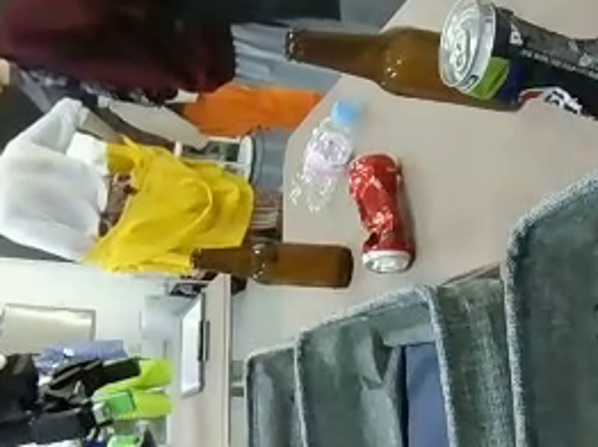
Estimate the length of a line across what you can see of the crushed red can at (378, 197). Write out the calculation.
True span ≈ 12.5 cm
Edge pixels: (371, 156), (392, 273)
Apparent span = √((392 − 371)² + (273 − 156)²) = 119 px
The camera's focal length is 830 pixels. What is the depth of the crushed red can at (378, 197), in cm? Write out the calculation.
Depth = focal length × true span ÷ apparent span = 830 × 12.5 ÷ 119 = 87.2 cm
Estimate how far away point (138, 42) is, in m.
2.10
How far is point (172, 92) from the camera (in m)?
2.36
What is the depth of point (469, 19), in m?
0.46
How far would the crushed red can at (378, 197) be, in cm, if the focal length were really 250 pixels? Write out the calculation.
Depth = focal length × true span ÷ apparent span = 250 × 12.5 ÷ 119 = 26.3 cm
